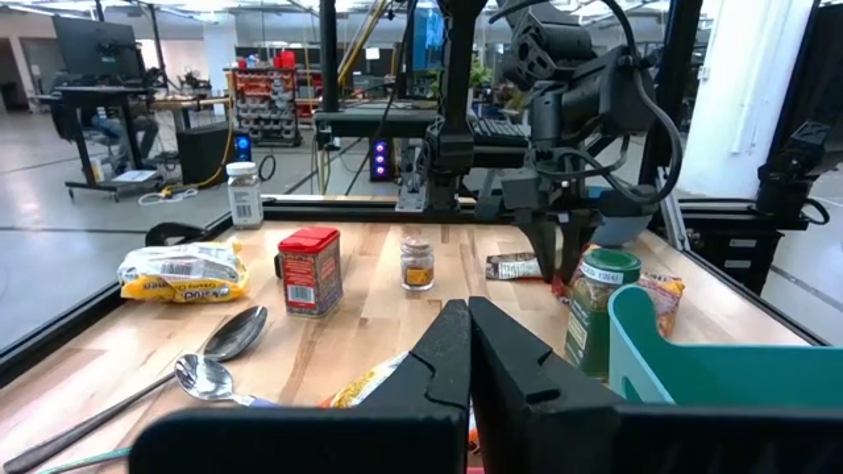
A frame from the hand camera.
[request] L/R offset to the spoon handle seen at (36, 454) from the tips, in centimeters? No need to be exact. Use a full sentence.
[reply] In the left-right direction, the spoon handle seen at (36, 454) is displaced from the claw by 27 centimeters left.
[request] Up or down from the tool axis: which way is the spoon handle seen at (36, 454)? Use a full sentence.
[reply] In the end effector's frame, the vertical direction toward the spoon handle seen at (36, 454) is down.
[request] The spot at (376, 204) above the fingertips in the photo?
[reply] Yes.
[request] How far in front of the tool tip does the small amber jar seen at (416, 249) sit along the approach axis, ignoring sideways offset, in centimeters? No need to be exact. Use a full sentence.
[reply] The along-axis distance from the fingertips to the small amber jar seen at (416, 249) works out to 38 centimeters.
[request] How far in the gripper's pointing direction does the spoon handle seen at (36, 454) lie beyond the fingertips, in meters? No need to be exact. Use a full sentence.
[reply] Moving straight along its axis, the tool tip reaches the level of the spoon handle seen at (36, 454) after 0.12 meters.
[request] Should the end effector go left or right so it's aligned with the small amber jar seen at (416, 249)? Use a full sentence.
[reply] Horizontally, the small amber jar seen at (416, 249) is offset from the gripper to the left.
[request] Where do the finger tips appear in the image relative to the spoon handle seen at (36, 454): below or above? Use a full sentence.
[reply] In the image, the finger tips are above the spoon handle seen at (36, 454).
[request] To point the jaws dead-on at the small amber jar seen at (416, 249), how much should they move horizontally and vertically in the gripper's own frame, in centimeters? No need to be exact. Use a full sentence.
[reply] The sideways and vertical offset from the gripper's axis to the small amber jar seen at (416, 249) is 2 centimeters left and 13 centimeters down.
